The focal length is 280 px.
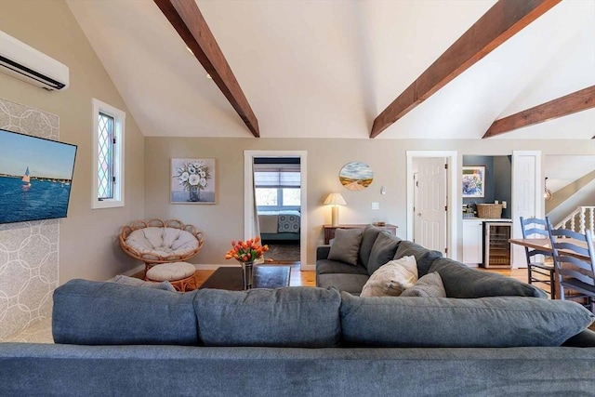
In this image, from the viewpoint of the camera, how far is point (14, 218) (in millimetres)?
2404

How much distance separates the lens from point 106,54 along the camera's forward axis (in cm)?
351

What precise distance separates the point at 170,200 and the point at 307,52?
3177 mm

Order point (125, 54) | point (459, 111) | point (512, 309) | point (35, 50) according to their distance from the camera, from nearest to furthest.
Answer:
1. point (512, 309)
2. point (35, 50)
3. point (125, 54)
4. point (459, 111)

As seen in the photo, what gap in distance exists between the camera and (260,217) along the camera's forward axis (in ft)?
21.3

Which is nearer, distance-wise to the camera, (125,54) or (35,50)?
(35,50)

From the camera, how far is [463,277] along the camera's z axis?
157 centimetres

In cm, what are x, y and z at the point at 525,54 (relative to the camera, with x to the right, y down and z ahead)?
(279, -176, 344)

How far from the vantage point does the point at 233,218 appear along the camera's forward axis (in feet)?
15.6

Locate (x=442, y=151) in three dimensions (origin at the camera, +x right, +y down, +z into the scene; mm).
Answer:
(2450, -799, 4742)

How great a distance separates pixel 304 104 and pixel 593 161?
545cm

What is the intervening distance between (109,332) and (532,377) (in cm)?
144

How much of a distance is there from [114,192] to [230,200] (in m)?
1.66

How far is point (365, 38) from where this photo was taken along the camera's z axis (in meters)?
3.01

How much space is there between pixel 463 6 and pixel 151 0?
2.93m

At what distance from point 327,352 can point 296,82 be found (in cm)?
347

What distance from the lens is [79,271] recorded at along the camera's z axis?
336cm

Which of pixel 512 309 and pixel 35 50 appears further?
pixel 35 50

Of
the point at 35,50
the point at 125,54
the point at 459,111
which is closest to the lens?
the point at 35,50

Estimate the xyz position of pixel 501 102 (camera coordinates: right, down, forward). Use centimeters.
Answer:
(302, -142, 416)

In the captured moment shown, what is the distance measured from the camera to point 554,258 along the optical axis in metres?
2.66

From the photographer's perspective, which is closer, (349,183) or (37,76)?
(37,76)

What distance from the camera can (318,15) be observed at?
2.80 m
